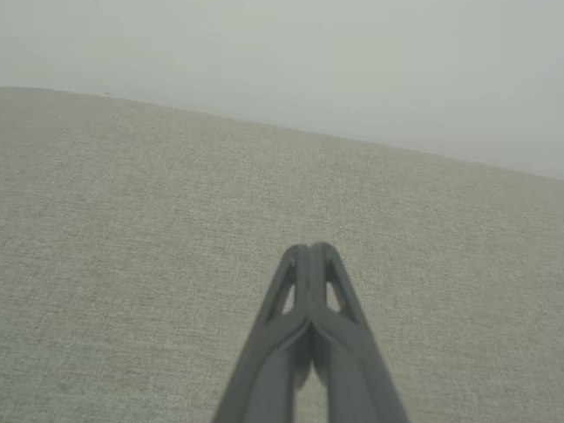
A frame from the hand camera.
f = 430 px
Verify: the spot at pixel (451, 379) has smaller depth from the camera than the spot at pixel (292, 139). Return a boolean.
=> True
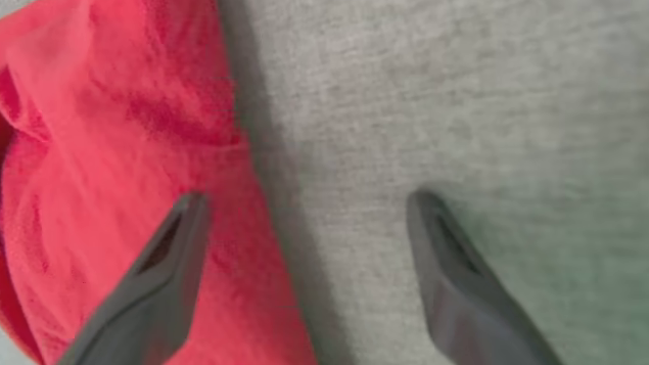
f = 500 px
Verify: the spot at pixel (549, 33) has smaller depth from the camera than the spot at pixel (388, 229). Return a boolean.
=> True
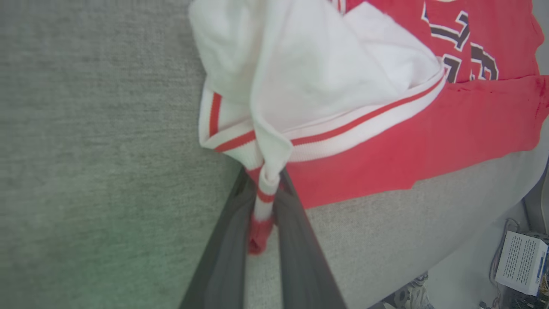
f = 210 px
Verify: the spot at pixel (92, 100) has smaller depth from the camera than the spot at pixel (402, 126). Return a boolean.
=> True
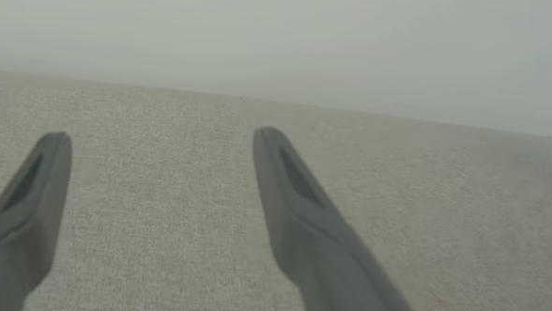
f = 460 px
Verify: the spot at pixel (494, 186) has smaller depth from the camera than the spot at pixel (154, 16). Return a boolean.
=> True
